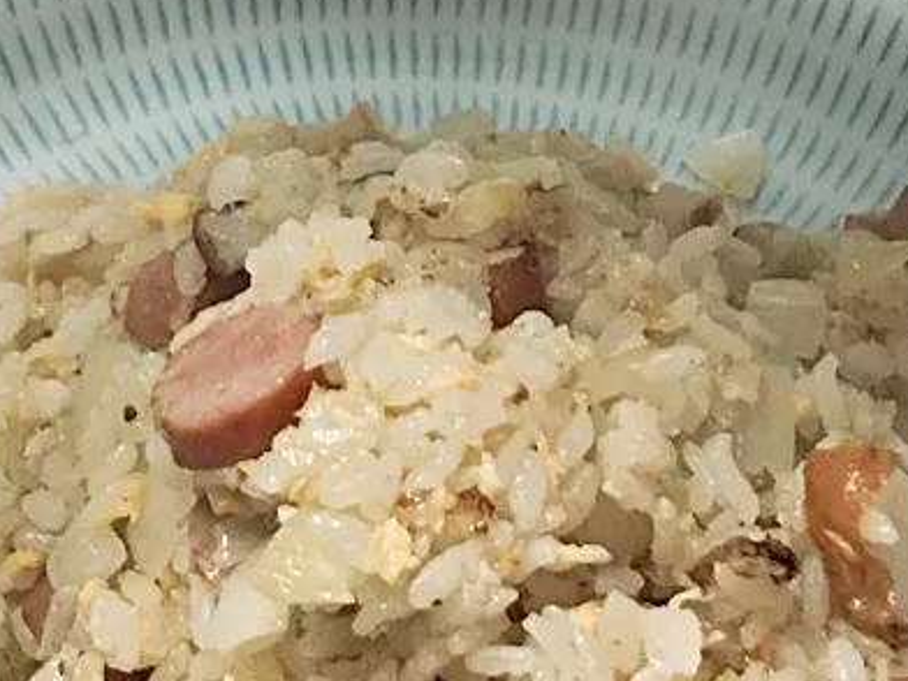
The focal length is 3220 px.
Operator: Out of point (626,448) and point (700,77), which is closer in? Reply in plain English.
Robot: That's point (626,448).
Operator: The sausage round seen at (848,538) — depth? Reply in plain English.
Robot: Maybe 14.2 inches.
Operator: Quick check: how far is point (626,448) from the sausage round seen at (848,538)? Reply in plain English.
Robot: Approximately 1.1 inches.
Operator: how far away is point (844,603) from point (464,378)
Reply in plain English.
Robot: It's about 2.0 inches.
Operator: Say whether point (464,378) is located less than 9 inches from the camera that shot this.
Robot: Nope.
